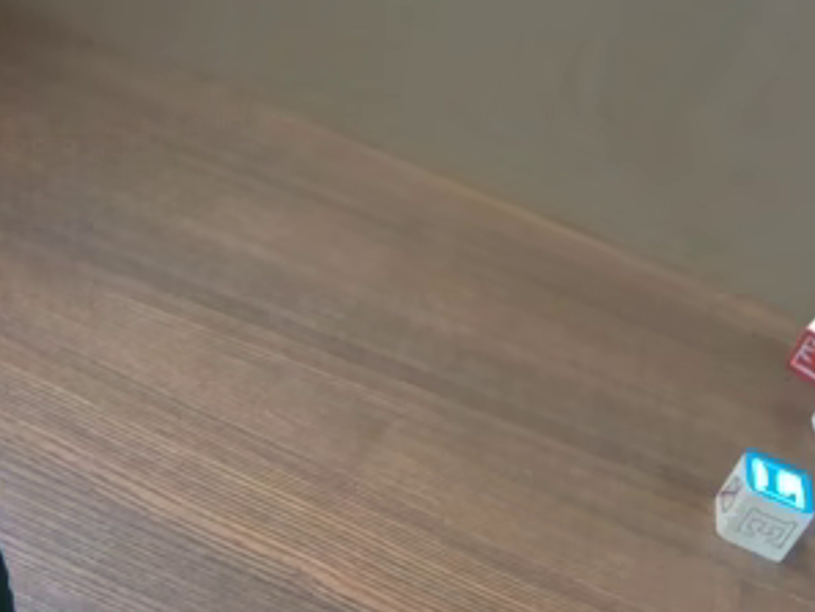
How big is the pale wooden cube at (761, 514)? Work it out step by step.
Physical size: about 4.1 cm
Opposite edges: (744, 548), (786, 465)
Size in pixels = sqrt((786 - 744)^2 + (548 - 465)^2) = 93 px
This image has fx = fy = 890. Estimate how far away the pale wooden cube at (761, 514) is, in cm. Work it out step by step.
Distance = focal length * physical size / size in pixels = 890 * 4.1 / 93 = 39.2 cm
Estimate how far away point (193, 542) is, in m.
0.302
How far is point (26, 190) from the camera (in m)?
0.452
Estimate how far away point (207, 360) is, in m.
0.384
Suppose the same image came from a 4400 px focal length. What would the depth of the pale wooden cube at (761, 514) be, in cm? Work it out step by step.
Distance = focal length * physical size / size in pixels = 4400 * 4.1 / 93 = 194.0 cm
